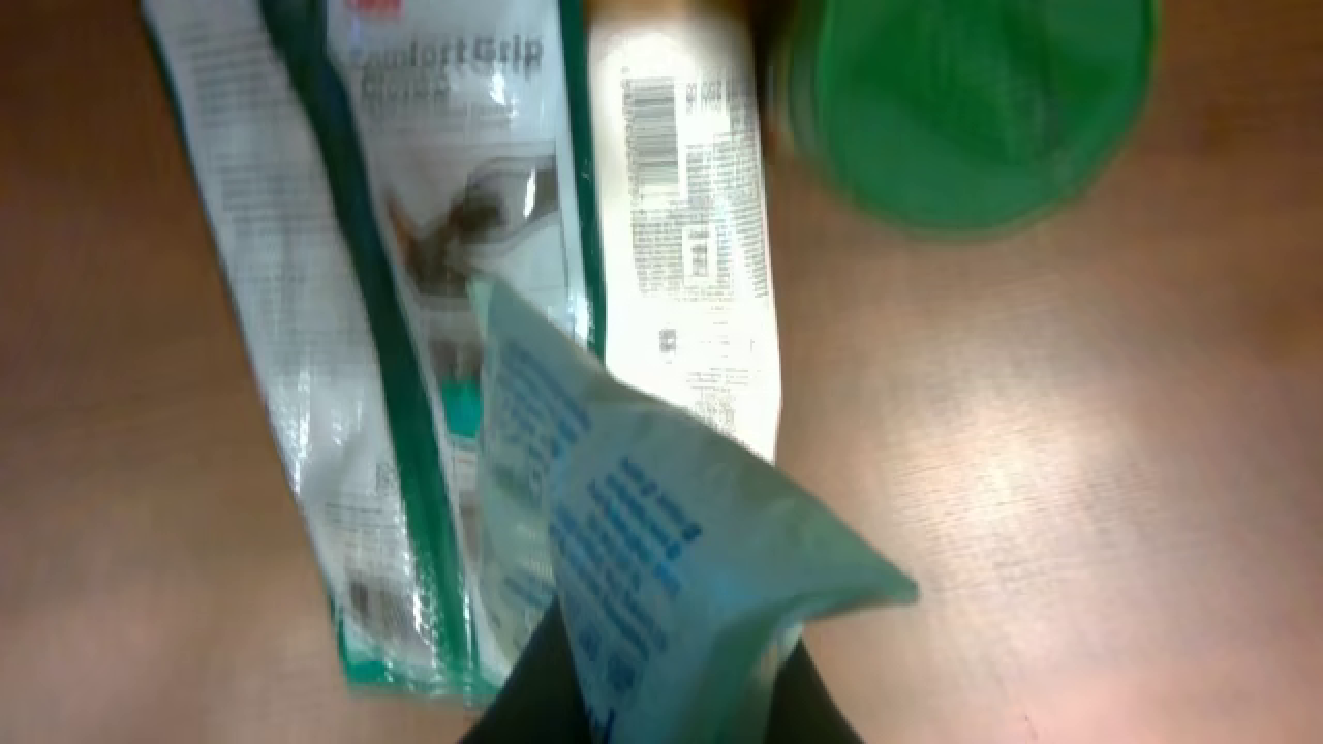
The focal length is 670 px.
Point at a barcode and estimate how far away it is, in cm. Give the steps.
Location: (650, 91)
Opposite edges: (648, 78), (654, 198)
Size in pixels = √((654 − 648)² + (198 − 78)²) = 120 px
Actual size ≈ 2.9 cm
Distance from the camera = focal length × actual size ÷ size in pixels = 670 × 2.9 ÷ 120 = 16.2 cm
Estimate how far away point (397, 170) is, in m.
0.20
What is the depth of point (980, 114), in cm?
13.2
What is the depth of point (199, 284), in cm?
22.9
